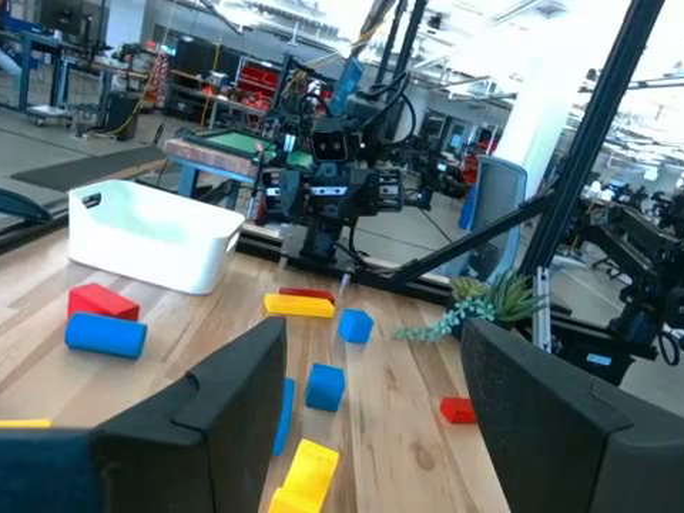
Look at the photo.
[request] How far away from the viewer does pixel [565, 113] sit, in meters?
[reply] 3.75 m
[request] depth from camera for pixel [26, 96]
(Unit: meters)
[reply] 4.35 m
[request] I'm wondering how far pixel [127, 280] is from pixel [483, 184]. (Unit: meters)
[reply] 2.05 m
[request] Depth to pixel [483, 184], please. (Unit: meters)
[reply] 2.32 m
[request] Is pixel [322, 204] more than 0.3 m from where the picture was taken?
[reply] yes
